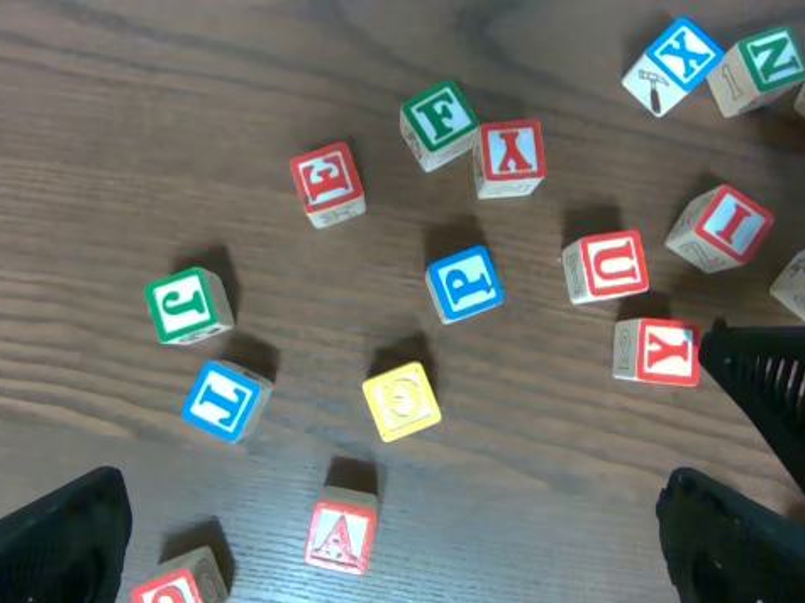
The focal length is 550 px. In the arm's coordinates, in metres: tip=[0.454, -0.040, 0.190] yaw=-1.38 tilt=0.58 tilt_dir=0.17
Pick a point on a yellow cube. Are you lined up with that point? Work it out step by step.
Yellow cube: at (397, 390)
Where the gripper would land: (380, 419)
Gap right in the picture: about 0.008 m
Gap up in the picture: about 0.014 m
Picture right, in the arm's axes = (cos(yaw), sin(yaw)) = (cos(-1.38), sin(-1.38)) = (0.190, -0.982)
Picture up, in the arm's axes = (-sin(yaw), cos(yaw)) = (0.982, 0.190)
Move = gap right * picture right + gap up * picture up = 0.008 * (0.190, -0.982) + 0.014 * (0.982, 0.190) = (0.015, -0.005) m
New position = tip + move = (0.454, -0.040) + (0.015, -0.005) = (0.469, -0.045) m
Length of the move = sqrt(0.015^2 + (-0.005)^2) = 0.016 m
Lined up (within 0.02 m)? 0.016 < 0.02, so yes
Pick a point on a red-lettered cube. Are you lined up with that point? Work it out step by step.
Red-lettered cube: at (322, 170)
Where the gripper would land: (380, 419)
Gap right in the picture: about -0.031 m
Gap up in the picture: about 0.121 m
Picture right, in the arm's axes = (cos(yaw), sin(yaw)) = (cos(-1.38), sin(-1.38)) = (0.190, -0.982)
Picture up, in the arm's axes = (-sin(yaw), cos(yaw)) = (0.982, 0.190)
Move = gap right * picture right + gap up * picture up = -0.031 * (0.190, -0.982) + 0.121 * (0.982, 0.190) = (0.113, 0.053) m
New position = tip + move = (0.454, -0.040) + (0.113, 0.053) = (0.567, 0.013) m
Length of the move = sqrt(0.113^2 + 0.053^2) = 0.125 m
Lined up (within 0.02 m)? 0.125 >= 0.02, so no
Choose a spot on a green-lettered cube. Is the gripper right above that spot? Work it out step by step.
Green-lettered cube: at (187, 295)
Where the gripper would land: (380, 419)
Gap right in the picture: about -0.095 m
Gap up in the picture: about 0.058 m
Picture right, in the arm's axes = (cos(yaw), sin(yaw)) = (cos(-1.38), sin(-1.38)) = (0.190, -0.982)
Picture up, in the arm's axes = (-sin(yaw), cos(yaw)) = (0.982, 0.190)
Move = gap right * picture right + gap up * picture up = -0.095 * (0.190, -0.982) + 0.058 * (0.982, 0.190) = (0.039, 0.104) m
New position = tip + move = (0.454, -0.040) + (0.039, 0.104) = (0.493, 0.064) m
Length of the move = sqrt(0.039^2 + 0.104^2) = 0.111 m
Lined up (within 0.02 m)? 0.111 >= 0.02, so no
